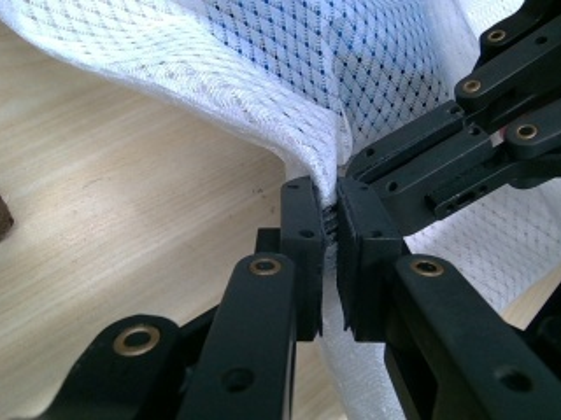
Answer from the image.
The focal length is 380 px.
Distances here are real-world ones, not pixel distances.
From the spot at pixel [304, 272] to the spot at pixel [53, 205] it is 12.9 cm.
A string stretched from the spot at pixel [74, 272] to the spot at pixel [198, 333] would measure 10.8 cm.
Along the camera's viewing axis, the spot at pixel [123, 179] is 17.5 cm out.
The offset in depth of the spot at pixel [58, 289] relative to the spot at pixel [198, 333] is 8.1 cm.
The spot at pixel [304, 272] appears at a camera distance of 8.4 cm.
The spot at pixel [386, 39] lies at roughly 17.0 cm from the camera.
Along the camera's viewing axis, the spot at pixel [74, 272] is 15.5 cm out.
